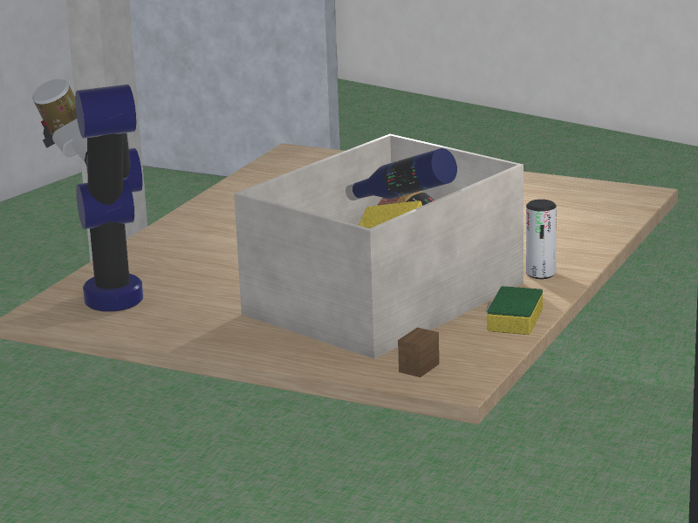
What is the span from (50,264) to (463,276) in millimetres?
2634

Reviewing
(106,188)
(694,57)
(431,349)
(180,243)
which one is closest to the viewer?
(431,349)

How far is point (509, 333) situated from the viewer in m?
2.978

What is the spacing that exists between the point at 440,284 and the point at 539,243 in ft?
0.852

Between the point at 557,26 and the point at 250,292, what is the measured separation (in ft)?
12.019

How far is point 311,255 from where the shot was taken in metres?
2.930

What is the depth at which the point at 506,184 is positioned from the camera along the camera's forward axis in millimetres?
3072

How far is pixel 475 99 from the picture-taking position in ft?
22.402

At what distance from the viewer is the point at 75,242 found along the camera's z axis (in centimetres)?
560.2

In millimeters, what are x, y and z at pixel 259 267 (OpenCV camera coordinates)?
(-149, 9, 3023)

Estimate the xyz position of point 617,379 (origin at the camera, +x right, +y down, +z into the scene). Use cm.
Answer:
(67.5, 29.7, 455.3)

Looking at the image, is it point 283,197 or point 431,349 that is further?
point 283,197

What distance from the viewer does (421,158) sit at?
3014 mm

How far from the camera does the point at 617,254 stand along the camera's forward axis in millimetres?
3289

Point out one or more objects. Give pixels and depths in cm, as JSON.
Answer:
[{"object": "bottle", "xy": [407, 176], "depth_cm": 303.3}, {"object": "block", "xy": [418, 352], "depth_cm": 281.7}]

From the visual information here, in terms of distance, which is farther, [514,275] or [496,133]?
[496,133]

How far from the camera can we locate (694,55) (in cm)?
617.2

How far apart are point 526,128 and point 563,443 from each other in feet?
8.092
